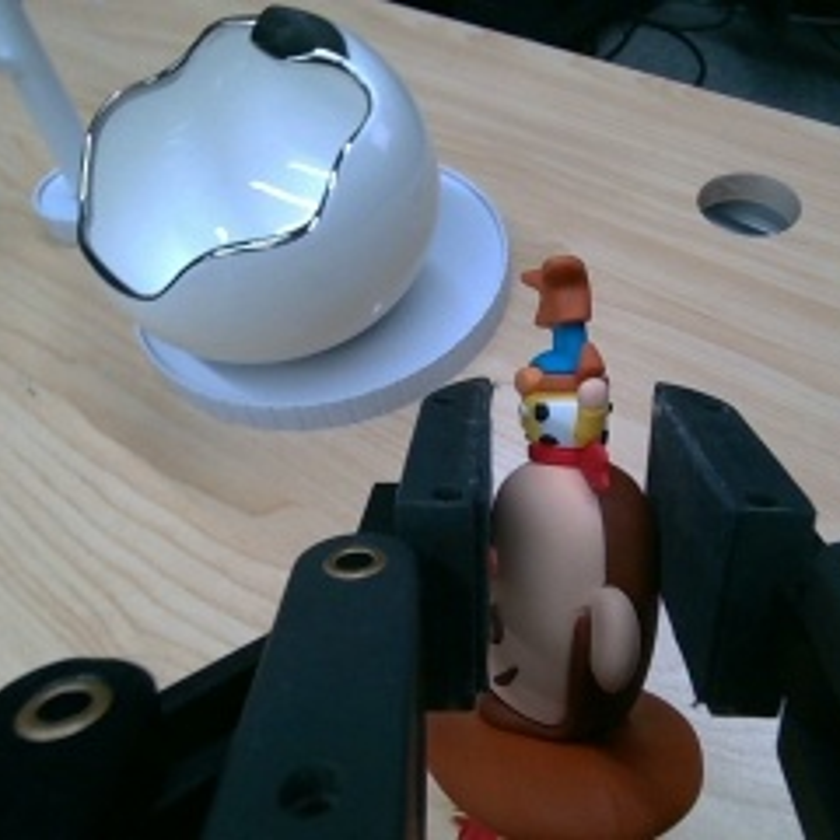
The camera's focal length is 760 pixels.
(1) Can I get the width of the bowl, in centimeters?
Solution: 11.9 cm
